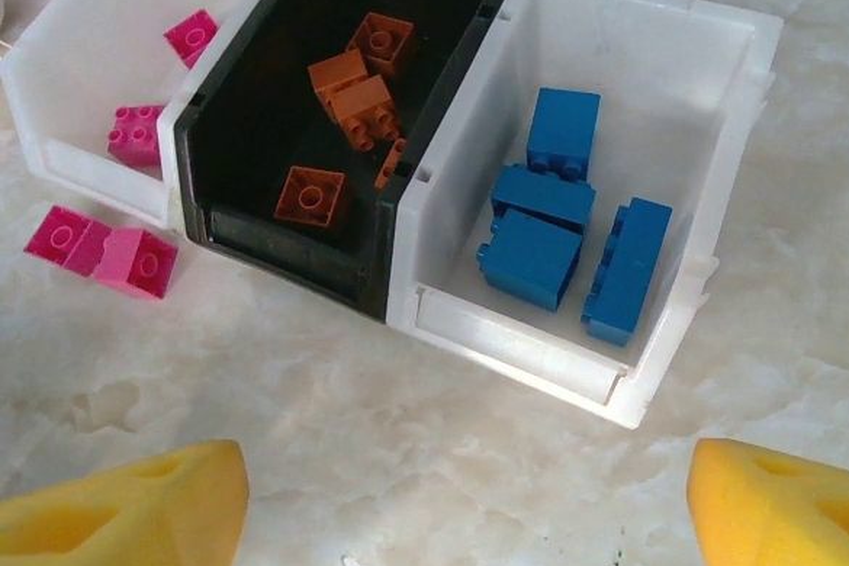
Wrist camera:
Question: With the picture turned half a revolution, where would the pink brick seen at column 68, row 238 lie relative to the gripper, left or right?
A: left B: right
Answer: B

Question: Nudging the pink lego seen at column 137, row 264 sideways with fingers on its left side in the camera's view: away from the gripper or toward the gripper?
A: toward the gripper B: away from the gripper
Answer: A

